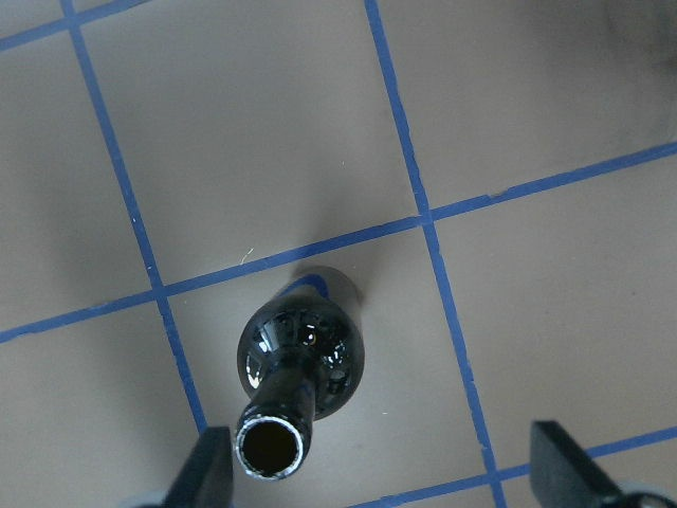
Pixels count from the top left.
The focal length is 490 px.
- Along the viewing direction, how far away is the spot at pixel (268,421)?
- The spot at pixel (268,421) sits about 17.9 cm away.
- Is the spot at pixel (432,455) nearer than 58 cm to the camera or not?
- Yes.
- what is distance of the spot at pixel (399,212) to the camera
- Maybe 41.3 cm.
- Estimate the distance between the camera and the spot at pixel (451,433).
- About 43.3 cm from the camera.
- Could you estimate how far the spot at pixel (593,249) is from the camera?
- Depth: 40.9 cm.
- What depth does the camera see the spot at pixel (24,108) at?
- 41.8 cm.
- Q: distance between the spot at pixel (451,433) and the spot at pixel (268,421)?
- Somewhere around 29.9 cm.
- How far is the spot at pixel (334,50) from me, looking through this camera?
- The spot at pixel (334,50) sits about 40.1 cm away.
